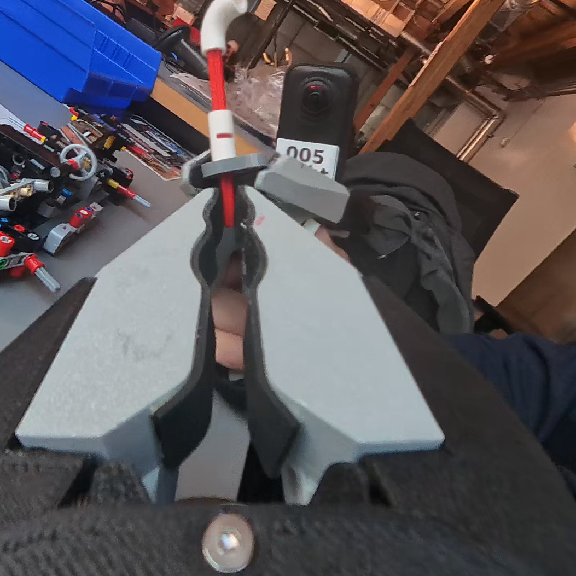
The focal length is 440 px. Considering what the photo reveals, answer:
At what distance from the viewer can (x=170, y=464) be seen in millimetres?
78

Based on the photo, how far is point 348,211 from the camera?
197mm

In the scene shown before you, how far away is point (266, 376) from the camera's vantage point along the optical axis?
0.076 metres

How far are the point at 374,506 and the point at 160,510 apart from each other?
0.093ft

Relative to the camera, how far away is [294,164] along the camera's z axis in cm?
14.5

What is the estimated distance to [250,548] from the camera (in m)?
0.054

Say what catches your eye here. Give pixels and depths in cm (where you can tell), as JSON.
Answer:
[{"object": "white sleeve", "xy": [222, 133], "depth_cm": 13.2}, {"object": "white curved elbow", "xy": [219, 17], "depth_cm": 12.2}, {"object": "thin red axle", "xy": [226, 199]}, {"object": "blue bin", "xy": [26, 28], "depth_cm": 44.4}]

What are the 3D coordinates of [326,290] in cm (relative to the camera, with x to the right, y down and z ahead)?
(0.7, 0.0, 9.4)

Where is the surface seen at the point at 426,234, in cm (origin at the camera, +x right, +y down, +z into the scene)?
(36.4, -15.7, 123.8)

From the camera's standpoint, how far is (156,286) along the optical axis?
0.296 ft

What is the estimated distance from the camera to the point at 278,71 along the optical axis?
1068 mm

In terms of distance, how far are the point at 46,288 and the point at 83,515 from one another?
0.674 ft

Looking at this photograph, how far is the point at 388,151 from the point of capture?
138.6 centimetres
